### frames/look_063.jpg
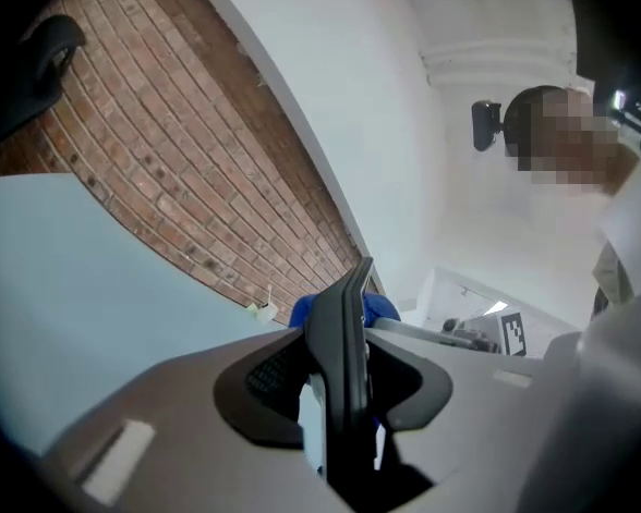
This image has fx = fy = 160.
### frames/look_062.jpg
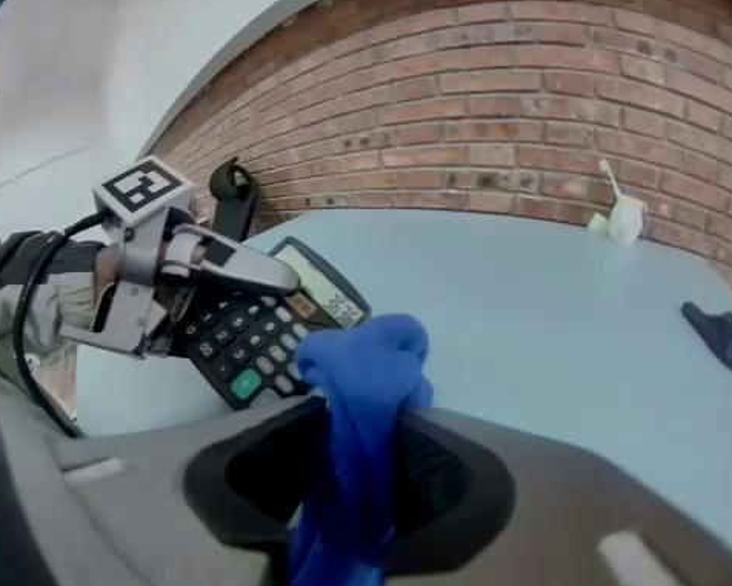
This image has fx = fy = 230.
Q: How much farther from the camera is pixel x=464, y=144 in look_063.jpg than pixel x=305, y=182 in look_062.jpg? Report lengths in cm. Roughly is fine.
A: 32 centimeters
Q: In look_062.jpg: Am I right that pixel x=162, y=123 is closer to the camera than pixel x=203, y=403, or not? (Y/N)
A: N
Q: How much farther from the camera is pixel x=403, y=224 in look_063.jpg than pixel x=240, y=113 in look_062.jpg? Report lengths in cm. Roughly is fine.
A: 35 centimeters
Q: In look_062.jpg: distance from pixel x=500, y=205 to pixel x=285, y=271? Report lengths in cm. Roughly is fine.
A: about 58 centimeters
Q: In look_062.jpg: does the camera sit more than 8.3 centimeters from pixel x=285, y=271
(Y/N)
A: Y
